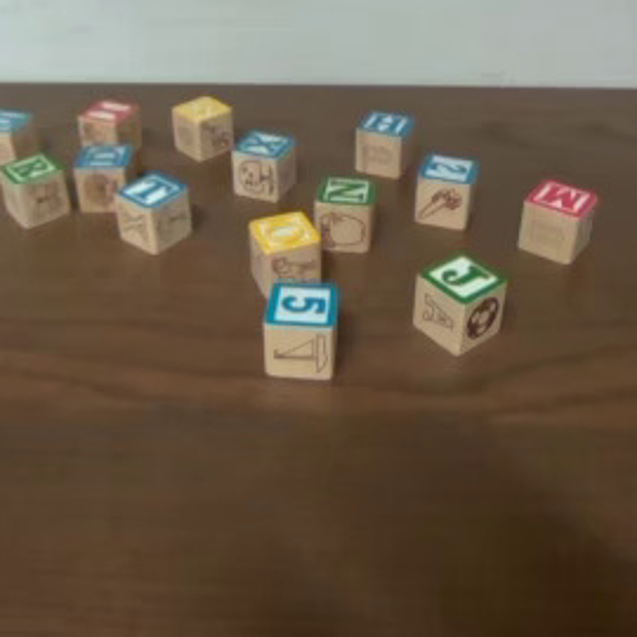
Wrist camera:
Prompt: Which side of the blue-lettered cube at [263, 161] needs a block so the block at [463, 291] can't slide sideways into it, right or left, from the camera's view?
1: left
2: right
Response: 2

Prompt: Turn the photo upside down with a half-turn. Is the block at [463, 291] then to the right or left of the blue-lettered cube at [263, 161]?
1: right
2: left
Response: 2

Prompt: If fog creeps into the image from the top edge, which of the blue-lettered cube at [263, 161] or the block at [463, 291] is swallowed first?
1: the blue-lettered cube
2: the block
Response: 1

